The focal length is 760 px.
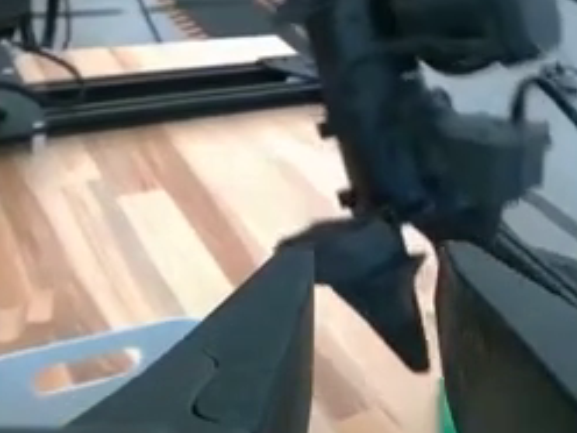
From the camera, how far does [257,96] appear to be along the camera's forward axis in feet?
2.586

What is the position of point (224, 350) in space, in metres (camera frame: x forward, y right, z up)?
(0.073, -0.006, -0.013)

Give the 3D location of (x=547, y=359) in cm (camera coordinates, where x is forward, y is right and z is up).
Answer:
(7.0, 2.4, -1.3)

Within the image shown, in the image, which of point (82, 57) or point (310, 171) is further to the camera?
point (82, 57)

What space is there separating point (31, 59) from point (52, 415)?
494 millimetres

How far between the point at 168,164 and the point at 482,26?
1.274 ft

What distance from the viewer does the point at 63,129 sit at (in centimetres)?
69.4

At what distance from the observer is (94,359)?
40.4 cm

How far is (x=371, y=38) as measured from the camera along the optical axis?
38.8 centimetres

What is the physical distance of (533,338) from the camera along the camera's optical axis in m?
0.075

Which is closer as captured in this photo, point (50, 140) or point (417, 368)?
point (417, 368)

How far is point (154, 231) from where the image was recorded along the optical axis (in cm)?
60.1

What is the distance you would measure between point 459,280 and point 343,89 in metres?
0.312

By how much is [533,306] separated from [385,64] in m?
0.322

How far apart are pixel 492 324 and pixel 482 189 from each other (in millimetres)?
323

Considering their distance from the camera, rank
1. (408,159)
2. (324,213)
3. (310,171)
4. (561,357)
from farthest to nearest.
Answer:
1. (310,171)
2. (324,213)
3. (408,159)
4. (561,357)

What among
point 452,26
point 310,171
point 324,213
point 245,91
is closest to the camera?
point 452,26

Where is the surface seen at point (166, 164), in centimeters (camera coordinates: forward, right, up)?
(68.1, -11.0, 4.8)

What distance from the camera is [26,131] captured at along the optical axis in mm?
651

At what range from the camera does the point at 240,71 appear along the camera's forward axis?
32.33 inches

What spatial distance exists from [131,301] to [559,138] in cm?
257.8

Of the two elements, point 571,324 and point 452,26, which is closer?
point 571,324

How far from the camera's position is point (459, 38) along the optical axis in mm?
365
